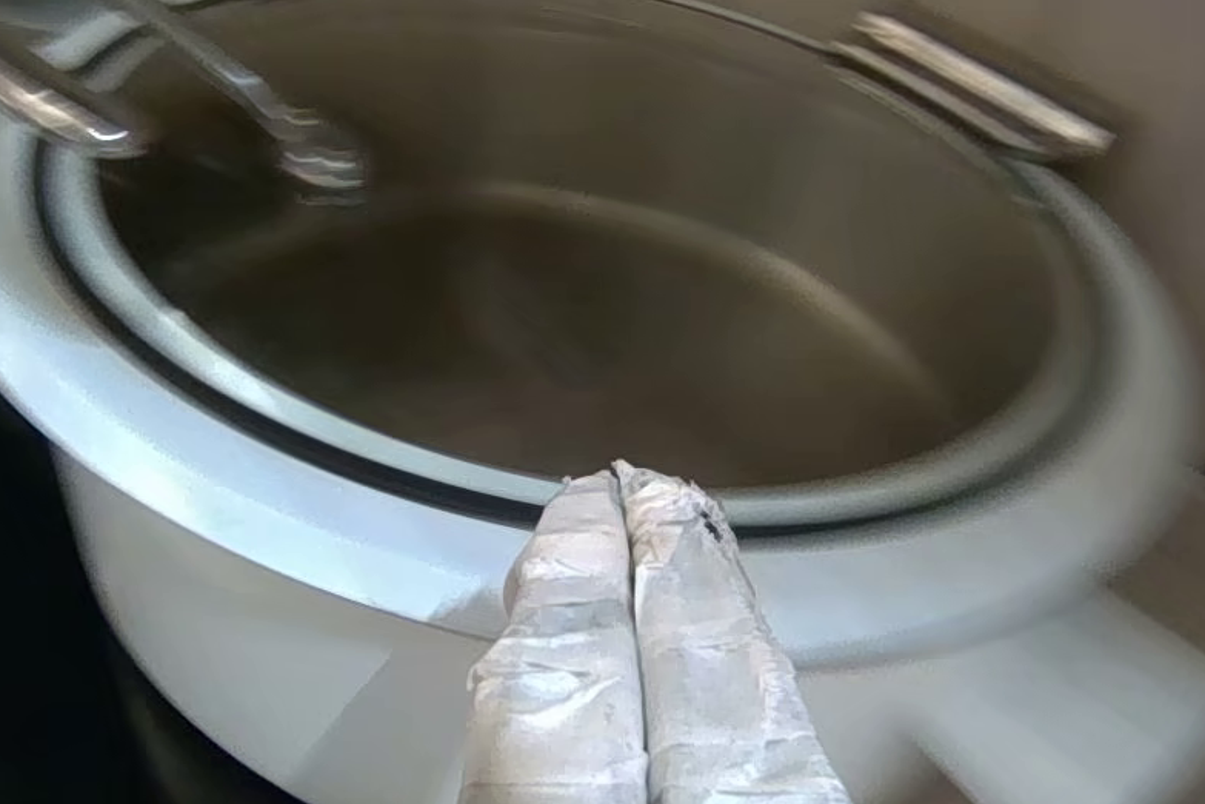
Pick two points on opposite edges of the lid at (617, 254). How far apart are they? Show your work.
Actual size ≈ 28.4 cm
Opposite edges: (44, 212), (1084, 290)
Apparent size = √((1084 − 44)² + (290 − 212)²) = 1043 px
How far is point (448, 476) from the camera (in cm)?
19.3
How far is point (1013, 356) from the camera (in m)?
0.324
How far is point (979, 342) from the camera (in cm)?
35.2
